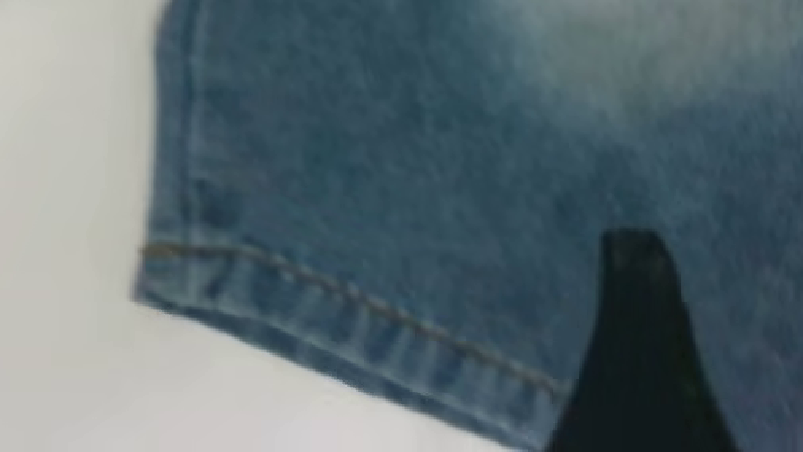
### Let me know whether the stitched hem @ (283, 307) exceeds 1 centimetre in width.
Yes.

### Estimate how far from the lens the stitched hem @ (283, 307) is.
~25.3 centimetres.

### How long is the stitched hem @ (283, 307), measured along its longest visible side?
~11.4 centimetres.

